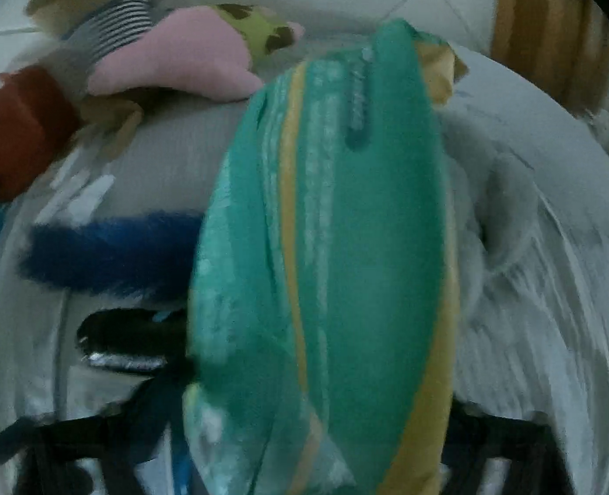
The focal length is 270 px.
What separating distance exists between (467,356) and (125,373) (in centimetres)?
17.2

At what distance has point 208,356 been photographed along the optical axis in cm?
9.5

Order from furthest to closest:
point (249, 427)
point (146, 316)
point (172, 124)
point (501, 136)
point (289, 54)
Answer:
point (289, 54)
point (172, 124)
point (501, 136)
point (146, 316)
point (249, 427)

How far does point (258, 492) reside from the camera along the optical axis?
0.268 ft

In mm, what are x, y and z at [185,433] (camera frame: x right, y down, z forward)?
(-55, 85, 94)

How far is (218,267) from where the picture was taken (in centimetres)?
9.1

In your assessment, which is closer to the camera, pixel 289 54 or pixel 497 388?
pixel 497 388

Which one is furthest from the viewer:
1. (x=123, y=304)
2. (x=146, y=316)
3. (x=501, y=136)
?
(x=501, y=136)

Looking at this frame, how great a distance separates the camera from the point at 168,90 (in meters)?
0.313

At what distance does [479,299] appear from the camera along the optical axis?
12.0 cm

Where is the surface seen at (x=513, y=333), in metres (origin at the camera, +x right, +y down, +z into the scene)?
(0.113, 0.042, 0.107)

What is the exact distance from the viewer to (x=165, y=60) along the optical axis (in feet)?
0.717

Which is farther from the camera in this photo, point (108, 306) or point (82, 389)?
point (108, 306)

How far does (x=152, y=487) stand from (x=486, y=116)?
387 mm

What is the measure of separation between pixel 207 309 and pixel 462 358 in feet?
0.390

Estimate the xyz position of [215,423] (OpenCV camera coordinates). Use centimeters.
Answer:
(-3.8, 7.5, 9.3)

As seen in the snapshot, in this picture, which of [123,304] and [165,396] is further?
[123,304]

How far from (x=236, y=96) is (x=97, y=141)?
0.796 ft

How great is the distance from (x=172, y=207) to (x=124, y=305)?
0.263ft

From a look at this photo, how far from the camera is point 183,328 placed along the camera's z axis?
0.109 m

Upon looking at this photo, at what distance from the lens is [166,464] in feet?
0.288

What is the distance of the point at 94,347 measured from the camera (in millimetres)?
96

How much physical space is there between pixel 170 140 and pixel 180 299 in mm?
183
